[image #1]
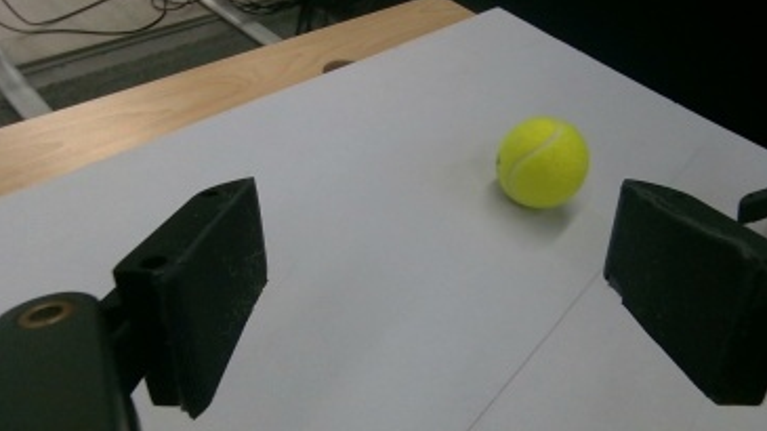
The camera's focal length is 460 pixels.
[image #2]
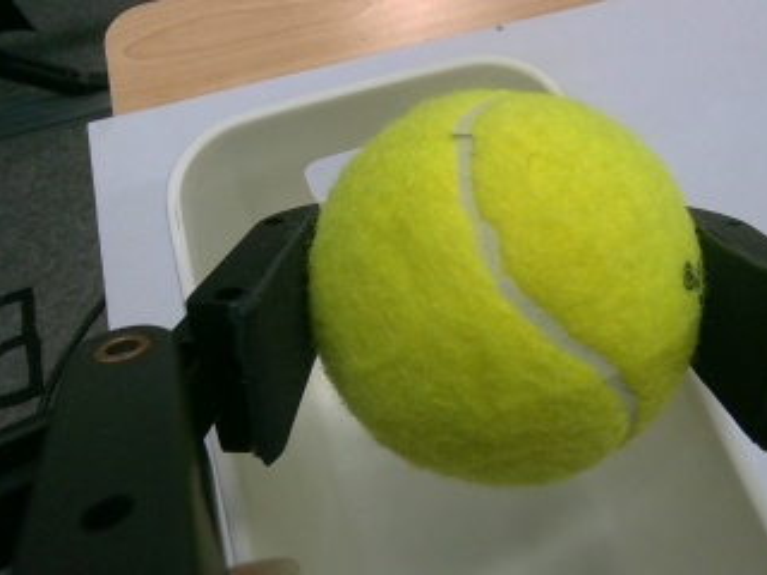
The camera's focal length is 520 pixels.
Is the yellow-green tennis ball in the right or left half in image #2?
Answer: right
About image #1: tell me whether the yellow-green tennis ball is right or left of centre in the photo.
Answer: right
